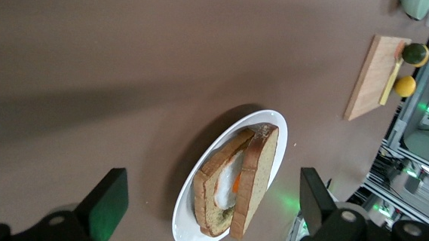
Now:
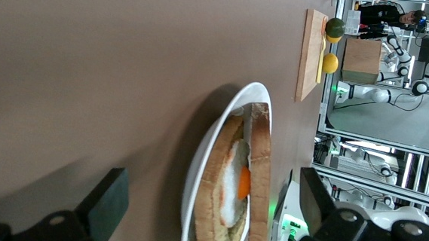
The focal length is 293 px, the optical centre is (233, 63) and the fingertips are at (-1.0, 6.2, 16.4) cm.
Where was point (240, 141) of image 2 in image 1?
[244, 151]
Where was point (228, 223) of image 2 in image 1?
[221, 206]
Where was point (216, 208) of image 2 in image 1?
[209, 193]
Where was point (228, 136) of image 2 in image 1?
[235, 145]
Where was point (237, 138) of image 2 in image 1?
[242, 147]
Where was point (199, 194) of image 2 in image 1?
[196, 181]
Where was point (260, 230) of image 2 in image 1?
[240, 220]
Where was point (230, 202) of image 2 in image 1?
[224, 193]
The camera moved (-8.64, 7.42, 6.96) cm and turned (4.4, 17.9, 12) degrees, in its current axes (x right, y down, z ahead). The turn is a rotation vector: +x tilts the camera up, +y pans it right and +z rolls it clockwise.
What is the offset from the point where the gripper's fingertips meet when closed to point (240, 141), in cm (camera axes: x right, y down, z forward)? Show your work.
In image 1: (244, 151)
Lens distortion: small
Corrected for the turn = (244, 151) rotated by (-4.4, -17.9, -12) degrees = (172, 184)
Parallax in x = 172 - 240 = -68 px
Pixels from centre = 172 - 233 = -61 px
Depth = (focal length · move right - pixels from centre · move ahead) / parallax = (293 · (-8.64) - (-61) · 6.96) / (-68) = (-2531.52 - (-424.56)) / (-68) = -2106.96 / (-68) = 31.0 cm
Right of the camera = (x - centre x) · depth / focal length = (240 - 233) · 31.0 / 293 = 0.7 cm
Down from the camera = (y - centre y) · depth / focal length = (141 - 63) · 31.0 / 293 = 8.3 cm
From the fingertips = (right, down, depth) - fingertips = (0.7, 8.3, 31.0) - (-1.0, 6.2, 16.4) = (1.7, 2.1, 14.6) cm
Between the fingers? no
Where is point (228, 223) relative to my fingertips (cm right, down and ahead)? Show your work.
In image 1: (221, 206)
Lens distortion: small
Corrected for the turn = (221, 206) rotated by (-4.4, -17.9, -12) degrees = (160, 252)
Parallax in x = 160 - 228 = -68 px
Pixels from centre = 160 - 233 = -73 px
Depth = (focal length · move right - pixels from centre · move ahead) / parallax = (293 · (-8.64) - (-73) · 6.96) / (-68) = (-2531.52 - (-508.08)) / (-68) = -2023.44 / (-68) = 29.8 cm
Right of the camera ≈ -0.4 cm
Down from the camera ≈ 16.5 cm
From the fingertips = (right, down, depth) - fingertips = (-0.4, 16.5, 29.8) - (-1.0, 6.2, 16.4) = (0.6, 10.3, 13.4) cm
Between the fingers? no
